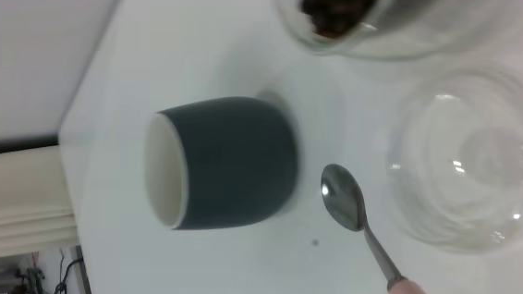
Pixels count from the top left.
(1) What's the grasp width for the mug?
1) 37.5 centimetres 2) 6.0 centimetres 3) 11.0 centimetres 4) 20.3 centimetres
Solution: 3
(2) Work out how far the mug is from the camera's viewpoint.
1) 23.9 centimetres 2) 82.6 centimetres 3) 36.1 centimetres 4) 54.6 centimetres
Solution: 3
